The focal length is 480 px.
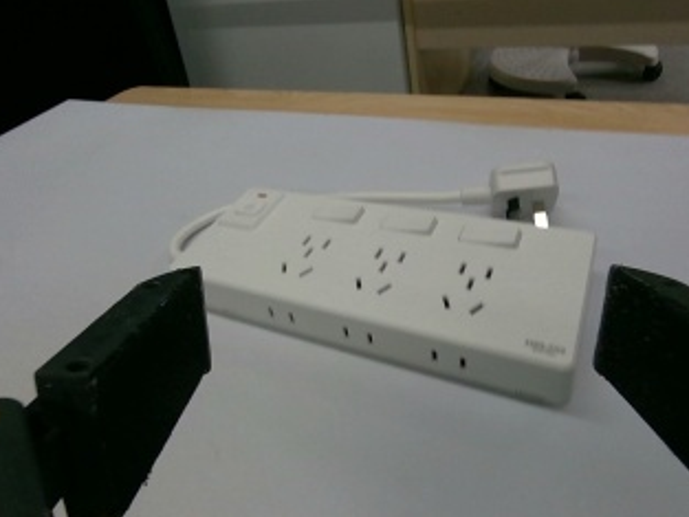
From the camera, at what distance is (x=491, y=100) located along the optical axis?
46.5 centimetres

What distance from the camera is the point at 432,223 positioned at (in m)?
0.25

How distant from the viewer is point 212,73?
179.4 centimetres

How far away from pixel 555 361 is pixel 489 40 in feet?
4.72

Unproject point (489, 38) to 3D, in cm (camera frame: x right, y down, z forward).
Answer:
(42.9, -65.0, 139.1)

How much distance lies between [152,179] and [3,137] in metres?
0.30

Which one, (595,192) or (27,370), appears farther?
(595,192)

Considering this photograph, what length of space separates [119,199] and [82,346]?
0.37 m

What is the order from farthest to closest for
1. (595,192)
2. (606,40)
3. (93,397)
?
(606,40) → (595,192) → (93,397)

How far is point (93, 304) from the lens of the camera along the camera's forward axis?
0.979 feet

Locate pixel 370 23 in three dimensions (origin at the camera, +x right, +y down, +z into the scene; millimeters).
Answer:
(81, -723, 1460)

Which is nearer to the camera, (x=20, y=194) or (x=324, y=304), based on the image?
(x=324, y=304)

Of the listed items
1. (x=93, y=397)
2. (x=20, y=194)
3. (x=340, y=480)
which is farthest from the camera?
(x=20, y=194)

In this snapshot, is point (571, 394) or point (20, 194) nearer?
point (571, 394)

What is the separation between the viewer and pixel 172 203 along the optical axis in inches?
14.87

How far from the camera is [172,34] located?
1.46 meters

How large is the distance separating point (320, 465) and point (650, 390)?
13.9cm

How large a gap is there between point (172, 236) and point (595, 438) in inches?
11.21

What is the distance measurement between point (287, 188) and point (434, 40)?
1.30 metres

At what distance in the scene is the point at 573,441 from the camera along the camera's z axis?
7.12 inches

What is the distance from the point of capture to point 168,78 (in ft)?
4.79

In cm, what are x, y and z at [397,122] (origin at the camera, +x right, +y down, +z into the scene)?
(4.6, -11.9, 41.4)

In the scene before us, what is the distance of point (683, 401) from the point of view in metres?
0.08
